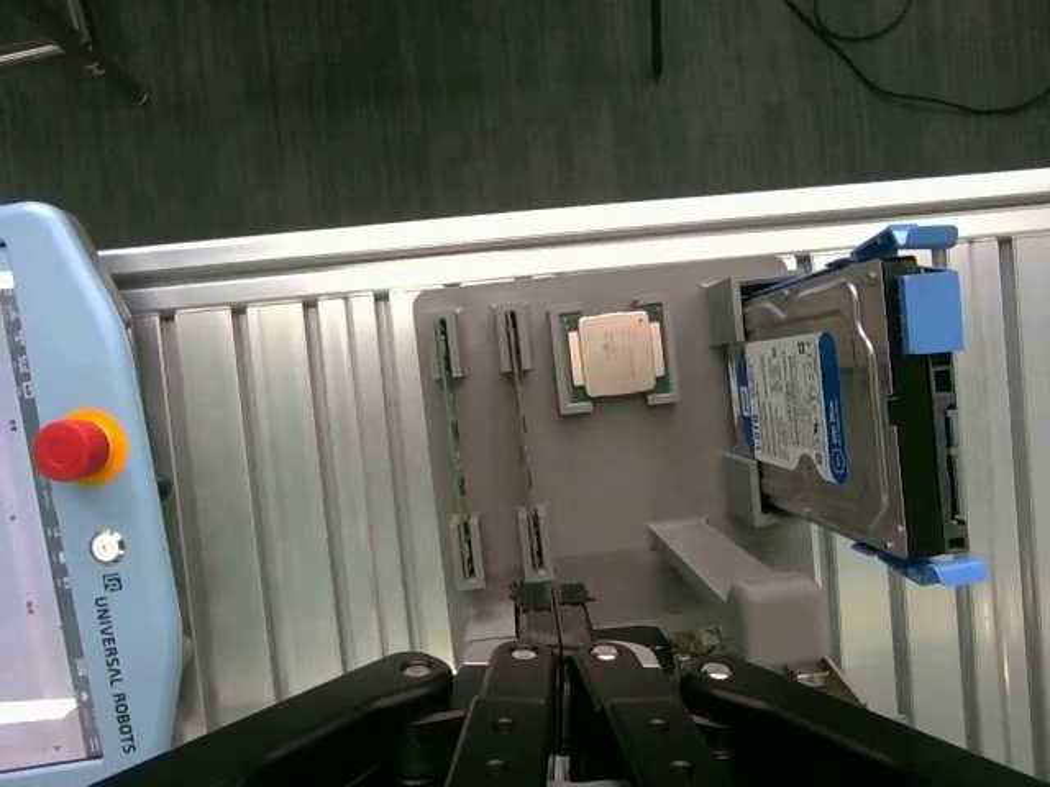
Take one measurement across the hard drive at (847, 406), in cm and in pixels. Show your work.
Actual size ≈ 10.3 cm
Edges: (843, 264), (851, 538)
Apparent size = √((851 − 843)² + (538 − 264)²) = 274 px
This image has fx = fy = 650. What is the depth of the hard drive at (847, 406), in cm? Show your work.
Depth = focal length × actual size ÷ apparent size = 650 × 10.3 ÷ 274 = 24.4 cm
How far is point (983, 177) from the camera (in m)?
0.370
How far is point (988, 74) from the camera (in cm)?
126.8
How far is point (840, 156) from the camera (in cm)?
123.7
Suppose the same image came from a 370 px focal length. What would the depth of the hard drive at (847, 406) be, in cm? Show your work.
Depth = focal length × actual size ÷ apparent size = 370 × 10.3 ÷ 274 = 13.9 cm
